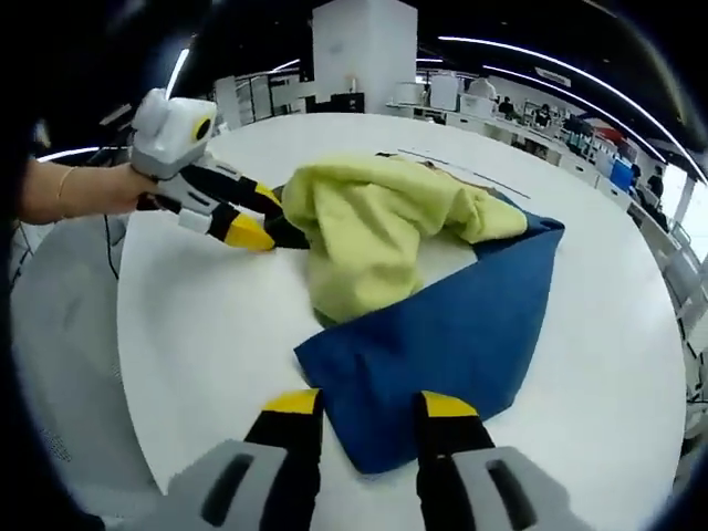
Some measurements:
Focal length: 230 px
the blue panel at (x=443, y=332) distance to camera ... 4.6 inches.
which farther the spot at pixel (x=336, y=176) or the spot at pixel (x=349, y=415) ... The spot at pixel (x=336, y=176).
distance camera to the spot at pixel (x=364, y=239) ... 5.5 inches.
